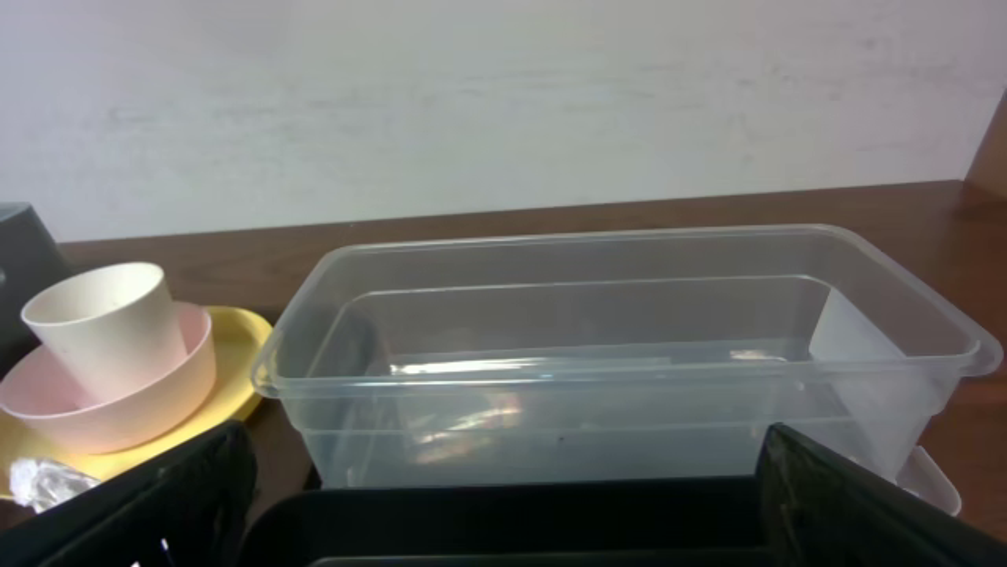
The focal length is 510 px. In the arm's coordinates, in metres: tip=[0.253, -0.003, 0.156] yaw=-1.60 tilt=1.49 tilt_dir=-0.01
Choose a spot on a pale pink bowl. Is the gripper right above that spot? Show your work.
Pale pink bowl: at (96, 427)
Spot straight below the gripper: below the picture
Gap right in the picture ≈ -0.248 m
Gap up in the picture ≈ 0.145 m
Picture right, in the arm's axes = (cos(yaw), sin(yaw)) = (cos(-1.60), sin(-1.60)) = (-0.029, -1.000)
Picture up, in the arm's axes = (-sin(yaw), cos(yaw)) = (1.000, -0.029)
Move = gap right · picture right + gap up · picture up = -0.248 · (-0.029, -1.000) + 0.145 · (1.000, -0.029) = (0.152, 0.244) m
New position = tip + move = (0.253, -0.003) + (0.152, 0.244) = (0.405, 0.241) m
Length of the move = √(0.152² + 0.244²) = 0.287 m
Lined up (within 0.02 m)? 0.287 ≥ 0.02, so no
